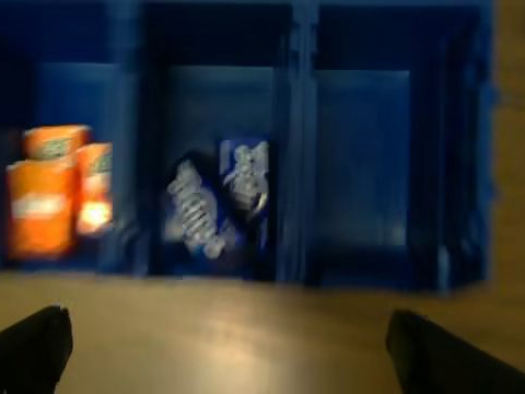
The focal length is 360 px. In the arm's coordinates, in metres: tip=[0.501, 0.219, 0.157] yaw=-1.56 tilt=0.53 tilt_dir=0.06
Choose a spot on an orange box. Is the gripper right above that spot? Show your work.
Orange box: pixel (42, 182)
Going straight down, the gripper lands at: (241, 253)
Error right in the picture ≈ -0.134 m
Error up in the picture ≈ 0.043 m
Picture right, in the arm's axes = (cos(yaw), sin(yaw)) = (cos(-1.56), sin(-1.56)) = (0.011, -1.000)
Picture up, in the arm's axes = (-sin(yaw), cos(yaw)) = (1.000, 0.011)
Move = error right * picture right + error up * picture up = -0.134 * (0.011, -1.000) + 0.043 * (1.000, 0.011) = (0.042, 0.134) m
Goal = tip + move = (0.501, 0.219) + (0.042, 0.134) = (0.543, 0.353) m
Length of the move = sqrt(0.042^2 + 0.134^2) = 0.140 m
Lined up (within 0.02 m)? 0.140 >= 0.02, so no
